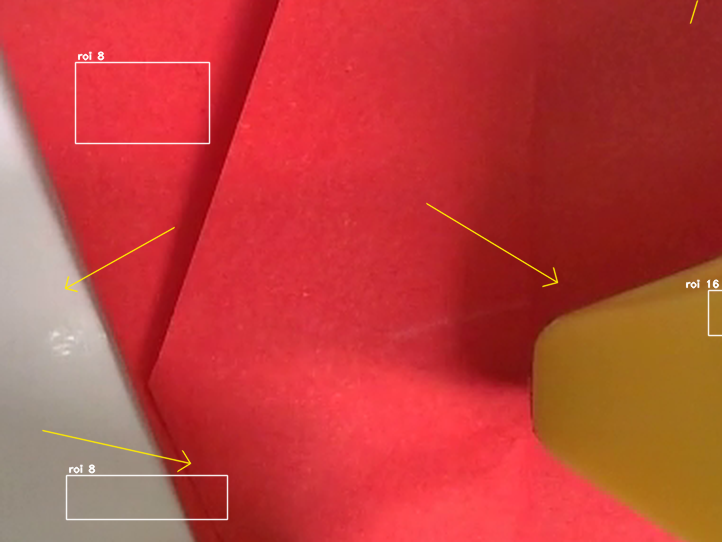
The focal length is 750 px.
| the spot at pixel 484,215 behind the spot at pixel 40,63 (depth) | 26 mm |
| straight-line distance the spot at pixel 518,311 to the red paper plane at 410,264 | 19 mm |
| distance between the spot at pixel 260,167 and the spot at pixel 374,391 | 32 mm |
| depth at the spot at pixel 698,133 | 133 mm |
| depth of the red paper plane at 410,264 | 101 mm |
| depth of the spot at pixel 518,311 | 109 mm |
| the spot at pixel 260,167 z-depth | 92 mm |
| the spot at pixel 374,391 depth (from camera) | 98 mm |
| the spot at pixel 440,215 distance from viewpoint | 104 mm |
